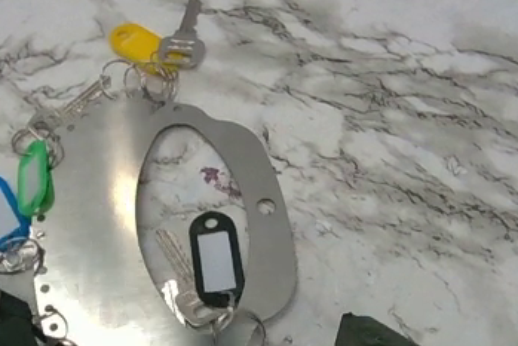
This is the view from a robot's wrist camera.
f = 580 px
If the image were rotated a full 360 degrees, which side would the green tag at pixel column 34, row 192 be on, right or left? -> left
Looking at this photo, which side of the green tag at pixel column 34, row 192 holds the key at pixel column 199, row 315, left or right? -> right
